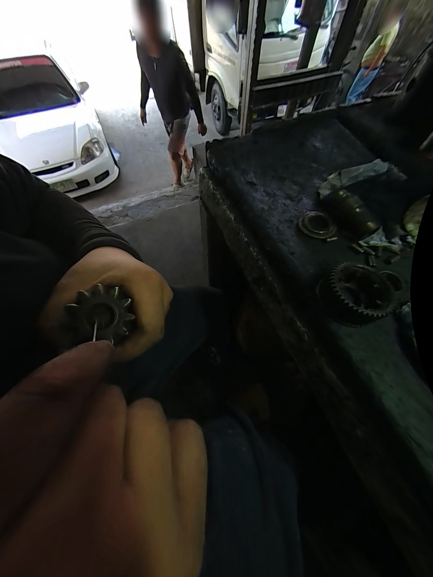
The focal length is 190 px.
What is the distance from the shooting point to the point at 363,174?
29.0cm

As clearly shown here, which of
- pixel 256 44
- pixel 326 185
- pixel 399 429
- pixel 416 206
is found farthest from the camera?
pixel 256 44

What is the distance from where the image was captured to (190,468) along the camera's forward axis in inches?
2.89

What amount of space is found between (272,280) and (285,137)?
0.296 m

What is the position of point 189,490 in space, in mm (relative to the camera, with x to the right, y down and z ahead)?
(-10, 73, 68)

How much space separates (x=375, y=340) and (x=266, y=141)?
368mm

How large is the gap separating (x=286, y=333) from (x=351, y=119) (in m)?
0.433

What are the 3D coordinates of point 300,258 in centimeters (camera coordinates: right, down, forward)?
(10.7, -3.9, 23.9)

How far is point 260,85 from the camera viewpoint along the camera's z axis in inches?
68.56

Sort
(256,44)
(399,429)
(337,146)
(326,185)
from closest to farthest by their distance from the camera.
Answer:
(399,429)
(326,185)
(337,146)
(256,44)

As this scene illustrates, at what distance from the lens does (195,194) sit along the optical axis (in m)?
1.878

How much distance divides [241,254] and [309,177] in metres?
0.173

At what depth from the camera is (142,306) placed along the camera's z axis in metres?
0.119

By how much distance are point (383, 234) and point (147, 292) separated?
0.986 ft

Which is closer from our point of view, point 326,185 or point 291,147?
point 326,185

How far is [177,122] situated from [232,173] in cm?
239.3

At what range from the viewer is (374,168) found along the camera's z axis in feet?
0.969

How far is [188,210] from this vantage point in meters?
1.420

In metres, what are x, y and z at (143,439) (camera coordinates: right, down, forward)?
(-0.026, 0.054, 0.067)

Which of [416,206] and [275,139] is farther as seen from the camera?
[275,139]

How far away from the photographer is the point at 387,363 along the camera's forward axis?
0.179 m

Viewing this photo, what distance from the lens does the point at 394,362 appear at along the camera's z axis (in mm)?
179

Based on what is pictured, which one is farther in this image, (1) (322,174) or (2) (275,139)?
(2) (275,139)
